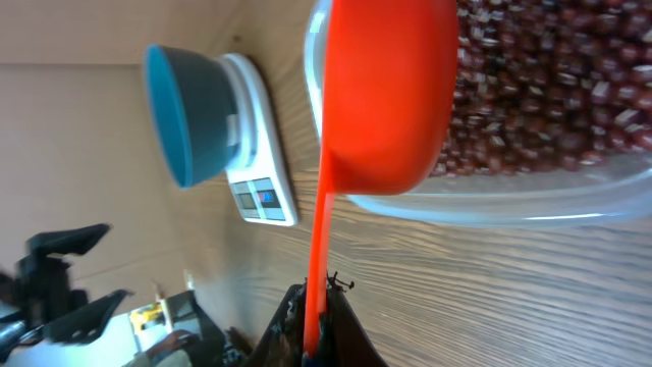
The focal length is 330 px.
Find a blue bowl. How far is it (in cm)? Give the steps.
Pixel: (188, 87)
Opposite edges: (177, 49), (212, 175)
Size in the image = sqrt((212 - 177)**2 + (175 - 49)**2) = 131 px
Real size ~ 13.5 cm
Distance from the camera = focal length * real size / size in the image = 330 * 13.5 / 131 = 34.0 cm
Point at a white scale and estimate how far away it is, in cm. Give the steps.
Pixel: (257, 174)
Opposite edges: (228, 54), (268, 223)
Size in the image = sqrt((268 - 228)**2 + (223 - 54)**2) = 174 px
Real size ~ 21.0 cm
Distance from the camera = focal length * real size / size in the image = 330 * 21.0 / 174 = 39.8 cm
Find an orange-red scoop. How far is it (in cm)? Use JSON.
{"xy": [390, 67], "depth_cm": 8.5}
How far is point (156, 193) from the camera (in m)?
1.086
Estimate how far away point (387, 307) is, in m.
0.294
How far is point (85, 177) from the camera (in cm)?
95.9
